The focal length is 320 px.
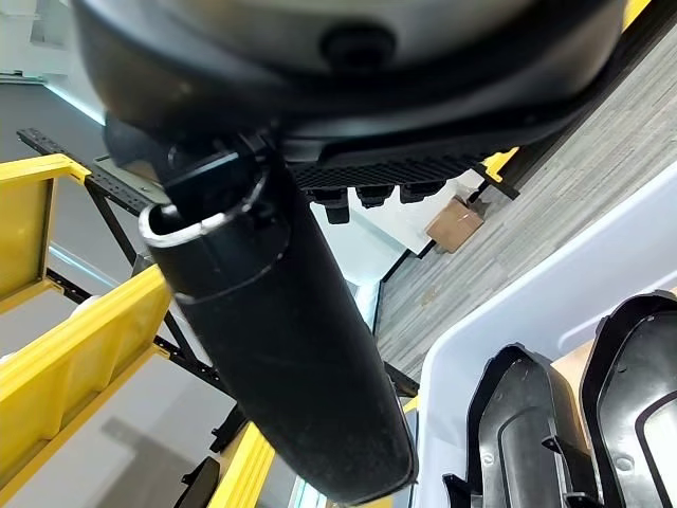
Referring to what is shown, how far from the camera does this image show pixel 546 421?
0.282 metres

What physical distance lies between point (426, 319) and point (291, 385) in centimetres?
148.8

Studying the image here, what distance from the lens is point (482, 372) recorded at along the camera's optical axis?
386mm

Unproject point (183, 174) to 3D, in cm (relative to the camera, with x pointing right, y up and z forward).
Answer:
(-2.9, 1.7, 6.0)

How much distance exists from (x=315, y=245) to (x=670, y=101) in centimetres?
138.9

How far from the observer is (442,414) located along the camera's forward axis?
1.251ft

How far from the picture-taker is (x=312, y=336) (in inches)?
2.76

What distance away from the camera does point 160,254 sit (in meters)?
0.062

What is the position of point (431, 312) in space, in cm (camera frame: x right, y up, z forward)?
(43.2, -22.1, 148.2)

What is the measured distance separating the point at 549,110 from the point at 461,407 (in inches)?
16.06

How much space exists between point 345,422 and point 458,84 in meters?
0.076

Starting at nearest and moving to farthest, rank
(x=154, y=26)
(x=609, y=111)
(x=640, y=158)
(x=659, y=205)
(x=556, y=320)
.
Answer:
(x=154, y=26) < (x=659, y=205) < (x=556, y=320) < (x=640, y=158) < (x=609, y=111)

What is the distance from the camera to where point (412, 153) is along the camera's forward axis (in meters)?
0.066

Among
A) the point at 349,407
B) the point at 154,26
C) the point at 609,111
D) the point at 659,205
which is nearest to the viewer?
the point at 154,26

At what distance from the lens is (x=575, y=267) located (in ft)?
1.035

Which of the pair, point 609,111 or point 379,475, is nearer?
point 379,475

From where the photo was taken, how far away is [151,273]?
0.719 meters

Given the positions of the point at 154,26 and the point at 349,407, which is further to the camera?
the point at 349,407

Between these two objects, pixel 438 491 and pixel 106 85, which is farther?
pixel 438 491

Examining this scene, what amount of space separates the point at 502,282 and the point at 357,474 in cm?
120.8

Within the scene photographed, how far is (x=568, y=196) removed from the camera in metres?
1.094

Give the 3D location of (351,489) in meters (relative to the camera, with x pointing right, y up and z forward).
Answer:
(0.004, -0.060, 0.085)

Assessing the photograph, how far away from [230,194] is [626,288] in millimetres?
380
